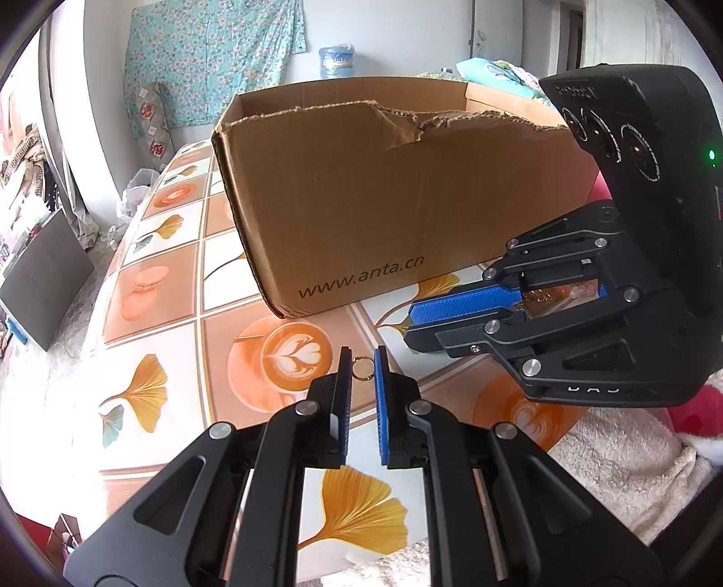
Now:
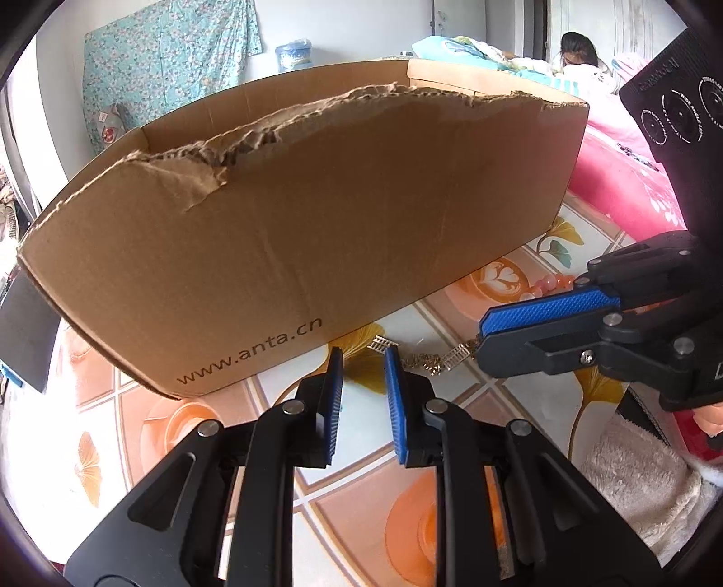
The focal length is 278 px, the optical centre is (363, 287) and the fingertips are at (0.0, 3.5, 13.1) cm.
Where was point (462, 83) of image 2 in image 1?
[512, 110]
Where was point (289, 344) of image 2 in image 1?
[395, 276]
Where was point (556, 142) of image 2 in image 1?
[582, 163]
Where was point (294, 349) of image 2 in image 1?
[394, 282]
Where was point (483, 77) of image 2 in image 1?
[530, 106]
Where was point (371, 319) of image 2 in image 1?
[450, 268]
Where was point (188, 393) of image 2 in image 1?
[298, 309]
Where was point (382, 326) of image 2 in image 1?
[457, 277]
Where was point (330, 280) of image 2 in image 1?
[441, 226]
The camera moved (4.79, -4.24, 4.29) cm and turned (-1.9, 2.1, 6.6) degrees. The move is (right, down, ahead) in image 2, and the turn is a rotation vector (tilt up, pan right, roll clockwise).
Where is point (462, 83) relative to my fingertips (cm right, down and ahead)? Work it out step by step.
Match in image 1: (512, 110)
Lens distortion: too large to triangulate
Depth by eye: about 20.3 cm
Right of the camera: about 9.6 cm
Down from the camera: about -19.8 cm
From the fingertips = (right, down, depth) - fingertips = (9.6, -19.8, 20.3) - (0.0, 3.5, 13.1) = (9.6, -23.3, 7.2) cm
Would the fingertips close on that exact spot? no
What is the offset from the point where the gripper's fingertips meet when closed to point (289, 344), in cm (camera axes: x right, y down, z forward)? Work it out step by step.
Match in image 1: (395, 276)
Lens distortion: small
With the camera's turn undone = (395, 276) rotated by (1.9, -2.1, -6.6) degrees = (383, 264)
Shift in x = 383 - 289 = 94 px
Pixels from centre = 383 - 363 = 20 px
Depth = (focal length * move right - pixels from centre * move ahead) / shift = (278 * 4.79 - 20 * 4.29) / 94 = (1331.62 - 85.8) / 94 = 1245.82 / 94 = 13.3 cm
Right of the camera = (x - centre x) * depth / focal length = (289 - 363) * 13.3 / 278 = -3.5 cm
Down from the camera = (y - centre y) * depth / focal length = (344 - 287) * 13.3 / 278 = 2.7 cm
From the fingertips = (right, down, depth) - fingertips = (-3.5, 2.7, 13.3) - (0.0, 3.5, 13.1) = (-3.5, -0.8, 0.2) cm
Would the fingertips close on that exact spot? maybe
